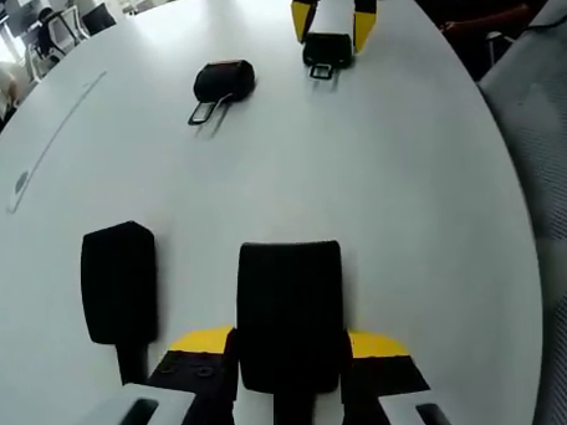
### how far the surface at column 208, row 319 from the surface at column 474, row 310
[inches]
It comes to 6.5 in.

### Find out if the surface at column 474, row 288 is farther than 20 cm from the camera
no

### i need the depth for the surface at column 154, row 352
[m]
That's 0.136 m.

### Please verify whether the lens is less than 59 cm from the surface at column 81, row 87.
yes

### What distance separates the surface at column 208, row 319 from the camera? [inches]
That's 5.7 in.

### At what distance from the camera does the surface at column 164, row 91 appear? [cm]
Maybe 26.3 cm.

